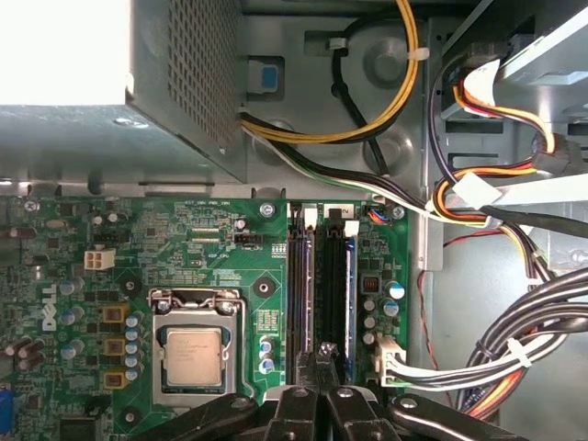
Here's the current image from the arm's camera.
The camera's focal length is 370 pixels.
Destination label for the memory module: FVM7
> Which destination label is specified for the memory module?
FVM7
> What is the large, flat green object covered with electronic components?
A motherboard
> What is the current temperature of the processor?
The temperature of the processor cannot be determined from the photograph.
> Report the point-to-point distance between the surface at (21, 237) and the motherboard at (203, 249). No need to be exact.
around 10 cm
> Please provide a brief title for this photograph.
Interior of a desktop computer
